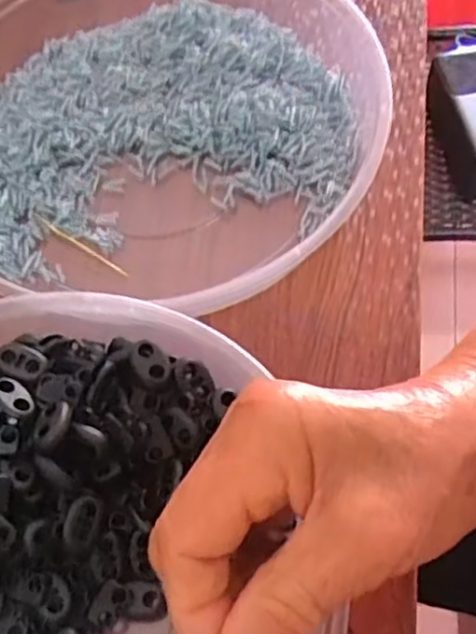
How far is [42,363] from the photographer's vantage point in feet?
0.935

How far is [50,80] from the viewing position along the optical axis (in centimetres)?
41.1

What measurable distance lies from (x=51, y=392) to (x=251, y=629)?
0.139 m

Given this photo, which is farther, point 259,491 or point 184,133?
point 184,133

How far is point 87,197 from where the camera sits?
1.227 ft

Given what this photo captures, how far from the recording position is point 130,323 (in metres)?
0.298

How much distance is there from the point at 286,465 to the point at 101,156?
25.9 cm

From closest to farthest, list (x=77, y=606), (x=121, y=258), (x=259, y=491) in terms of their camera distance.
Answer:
1. (x=259, y=491)
2. (x=77, y=606)
3. (x=121, y=258)

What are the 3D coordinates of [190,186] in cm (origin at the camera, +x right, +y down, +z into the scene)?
(-2.4, -6.6, 37.3)

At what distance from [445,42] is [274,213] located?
1.443 ft

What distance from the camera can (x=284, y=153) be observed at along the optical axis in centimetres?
37.0

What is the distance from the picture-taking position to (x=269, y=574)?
0.594 ft

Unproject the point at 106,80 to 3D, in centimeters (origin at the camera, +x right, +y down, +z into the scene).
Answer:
(-7.3, -13.1, 41.2)

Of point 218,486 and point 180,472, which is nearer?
point 218,486

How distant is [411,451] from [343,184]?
0.206 metres

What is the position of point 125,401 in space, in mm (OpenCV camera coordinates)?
(-46, 35, 284)

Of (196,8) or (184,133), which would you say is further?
(196,8)

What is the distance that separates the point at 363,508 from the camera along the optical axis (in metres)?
0.173

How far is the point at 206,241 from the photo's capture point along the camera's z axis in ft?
1.161

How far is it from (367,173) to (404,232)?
0.041m

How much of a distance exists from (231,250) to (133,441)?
118 mm

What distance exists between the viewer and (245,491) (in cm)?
17.4

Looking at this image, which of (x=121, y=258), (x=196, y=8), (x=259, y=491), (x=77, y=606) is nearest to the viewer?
(x=259, y=491)
